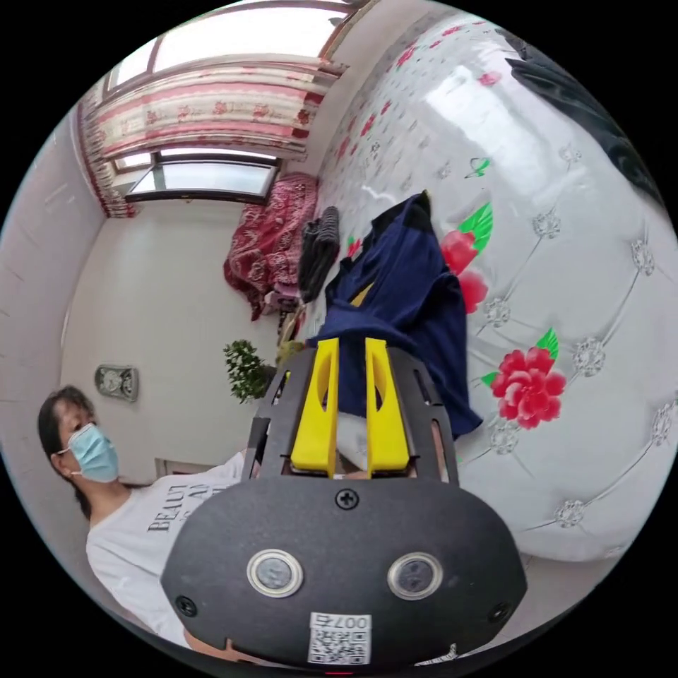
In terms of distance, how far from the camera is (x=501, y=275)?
0.21m

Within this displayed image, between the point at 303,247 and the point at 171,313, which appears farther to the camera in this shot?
the point at 171,313

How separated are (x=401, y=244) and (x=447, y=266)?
6.76 inches

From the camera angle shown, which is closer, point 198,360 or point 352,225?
point 352,225

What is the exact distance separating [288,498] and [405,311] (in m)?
0.40

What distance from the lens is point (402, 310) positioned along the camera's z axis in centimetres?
40.9

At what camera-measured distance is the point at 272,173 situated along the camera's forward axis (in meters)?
1.69

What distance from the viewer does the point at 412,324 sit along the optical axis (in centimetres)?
37.0

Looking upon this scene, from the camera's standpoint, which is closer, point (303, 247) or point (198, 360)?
point (303, 247)

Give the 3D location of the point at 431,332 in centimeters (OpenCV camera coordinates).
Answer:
(16.0, -2.5, 32.6)

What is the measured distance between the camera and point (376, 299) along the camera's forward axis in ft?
1.69

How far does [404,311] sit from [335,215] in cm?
84.1

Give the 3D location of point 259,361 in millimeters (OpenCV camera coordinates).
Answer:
(-633, 116, 1479)

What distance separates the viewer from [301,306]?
1368 millimetres

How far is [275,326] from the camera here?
2.10m

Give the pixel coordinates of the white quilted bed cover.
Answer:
(565, 233)

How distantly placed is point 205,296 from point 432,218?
2.27 metres

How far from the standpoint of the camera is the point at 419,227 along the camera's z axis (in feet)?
1.19
